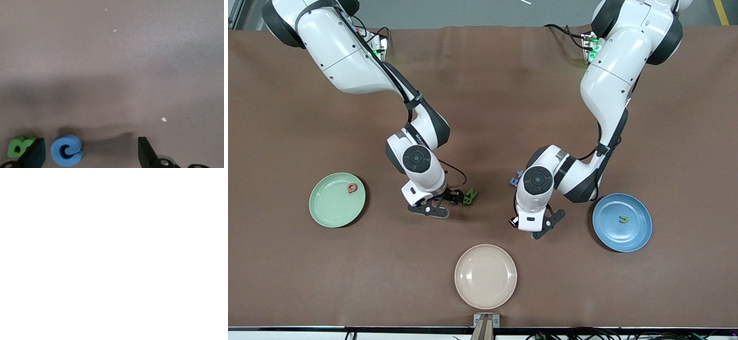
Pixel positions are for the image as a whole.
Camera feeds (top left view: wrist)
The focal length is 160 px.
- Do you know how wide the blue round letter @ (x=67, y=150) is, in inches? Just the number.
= 1.2
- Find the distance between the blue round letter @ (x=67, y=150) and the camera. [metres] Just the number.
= 0.160
